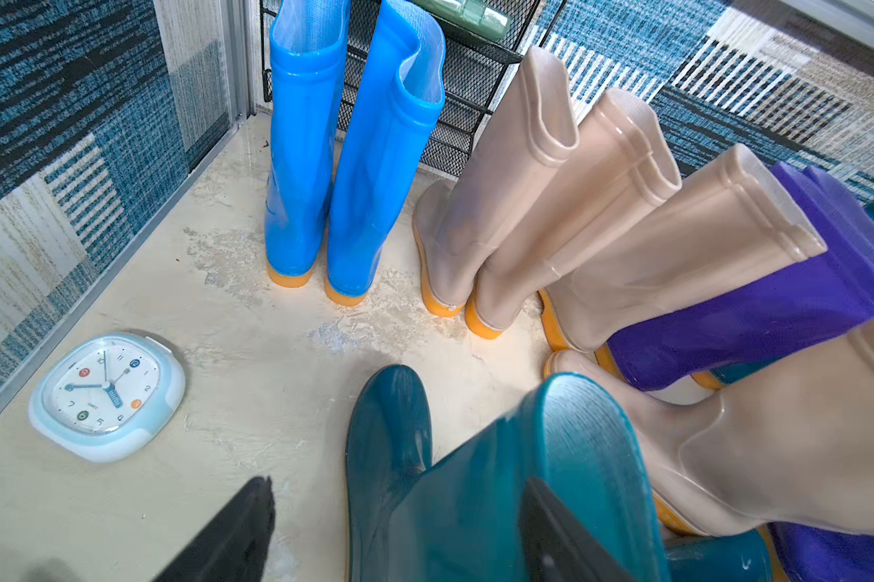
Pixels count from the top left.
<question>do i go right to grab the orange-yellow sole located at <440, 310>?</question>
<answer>yep</answer>
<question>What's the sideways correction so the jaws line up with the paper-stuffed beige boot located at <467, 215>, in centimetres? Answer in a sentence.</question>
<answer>The lateral shift required before the jaws line up with the paper-stuffed beige boot located at <467, 215> is 7.2 cm to the right.</answer>
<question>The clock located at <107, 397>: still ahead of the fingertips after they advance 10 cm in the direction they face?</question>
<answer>yep</answer>
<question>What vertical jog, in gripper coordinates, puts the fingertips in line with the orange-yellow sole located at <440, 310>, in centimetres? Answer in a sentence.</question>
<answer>The gripper's vertical error to the orange-yellow sole located at <440, 310>, expressed in its own frame, is 13.4 cm down.</answer>
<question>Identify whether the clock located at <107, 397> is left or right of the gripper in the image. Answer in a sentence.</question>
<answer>With the gripper as reference, the clock located at <107, 397> sits to the left.</answer>
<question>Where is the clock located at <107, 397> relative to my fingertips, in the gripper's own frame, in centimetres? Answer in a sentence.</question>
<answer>The TCP reaches the clock located at <107, 397> after a tool-frame translation of 24.9 cm to the left, 11.5 cm down and 16.7 cm forward.</answer>
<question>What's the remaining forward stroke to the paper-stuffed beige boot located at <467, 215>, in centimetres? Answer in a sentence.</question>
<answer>Depth-wise, along the approach, the paper-stuffed beige boot located at <467, 215> lies in front of the fingers by 29.6 cm.</answer>
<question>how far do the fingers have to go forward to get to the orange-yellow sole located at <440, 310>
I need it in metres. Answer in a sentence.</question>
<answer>In the gripper's forward direction, the gap from the tips to the orange-yellow sole located at <440, 310> measures 0.349 m.</answer>
